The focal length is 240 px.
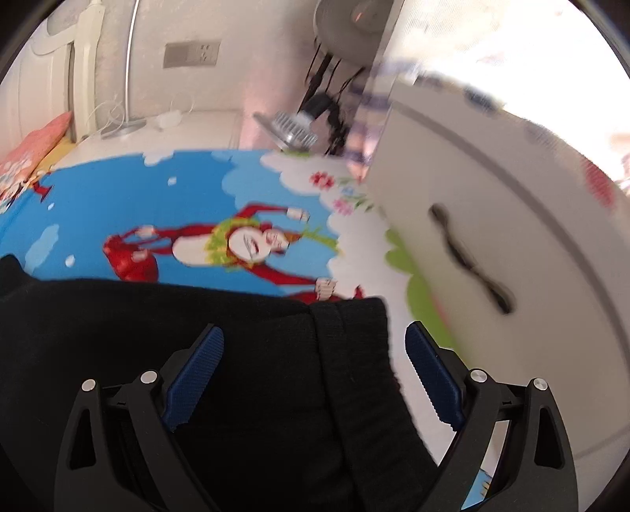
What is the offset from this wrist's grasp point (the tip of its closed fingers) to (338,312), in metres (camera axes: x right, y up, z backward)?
(0.010, 0.009, -0.001)

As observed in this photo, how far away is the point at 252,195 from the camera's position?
0.263 m

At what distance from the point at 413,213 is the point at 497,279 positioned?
0.123m

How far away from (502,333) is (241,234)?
0.241 meters

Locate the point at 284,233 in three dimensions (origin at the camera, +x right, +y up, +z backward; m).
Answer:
(-0.032, 0.027, -0.231)

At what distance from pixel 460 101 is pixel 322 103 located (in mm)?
340

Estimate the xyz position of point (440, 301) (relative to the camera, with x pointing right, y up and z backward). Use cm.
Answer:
(11.8, -3.8, -21.0)

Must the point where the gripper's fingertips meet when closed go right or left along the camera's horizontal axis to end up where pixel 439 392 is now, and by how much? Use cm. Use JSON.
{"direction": "right", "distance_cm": 4.4}

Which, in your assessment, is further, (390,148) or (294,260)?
(390,148)

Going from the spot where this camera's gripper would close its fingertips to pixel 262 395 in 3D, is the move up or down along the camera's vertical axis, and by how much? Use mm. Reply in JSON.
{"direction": "down", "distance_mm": 27}

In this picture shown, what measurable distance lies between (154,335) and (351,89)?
2.131 ft

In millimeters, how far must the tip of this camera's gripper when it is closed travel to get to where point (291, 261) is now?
91

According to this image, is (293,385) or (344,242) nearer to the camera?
(293,385)

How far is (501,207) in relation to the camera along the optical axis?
0.469ft

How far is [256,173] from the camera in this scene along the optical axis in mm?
298

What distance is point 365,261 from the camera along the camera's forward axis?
0.760 ft

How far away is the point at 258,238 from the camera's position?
0.718 ft

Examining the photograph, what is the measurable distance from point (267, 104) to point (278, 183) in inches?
21.15

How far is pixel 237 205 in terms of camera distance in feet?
0.802

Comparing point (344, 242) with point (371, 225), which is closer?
point (344, 242)

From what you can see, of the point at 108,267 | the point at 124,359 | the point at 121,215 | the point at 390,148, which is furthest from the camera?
the point at 390,148

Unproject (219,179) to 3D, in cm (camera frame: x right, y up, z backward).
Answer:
(-12.2, 10.3, -27.2)

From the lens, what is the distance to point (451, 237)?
19.8 centimetres

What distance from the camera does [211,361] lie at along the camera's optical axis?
93 millimetres

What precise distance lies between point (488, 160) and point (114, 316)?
28.3 centimetres

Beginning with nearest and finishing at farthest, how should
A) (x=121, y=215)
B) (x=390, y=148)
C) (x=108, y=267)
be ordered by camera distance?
(x=108, y=267) < (x=121, y=215) < (x=390, y=148)

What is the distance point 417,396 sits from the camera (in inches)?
5.84
